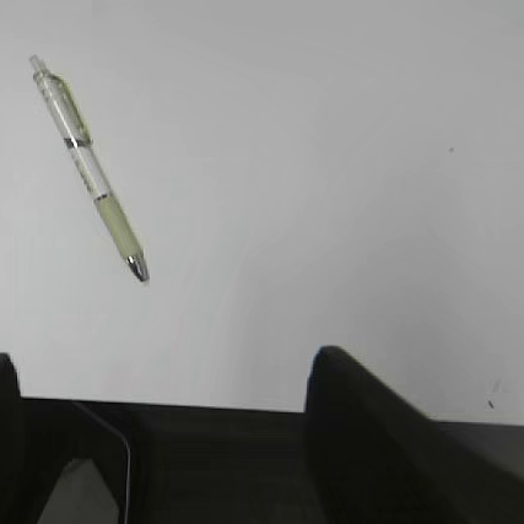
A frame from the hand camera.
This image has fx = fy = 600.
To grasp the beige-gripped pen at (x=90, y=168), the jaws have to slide left.
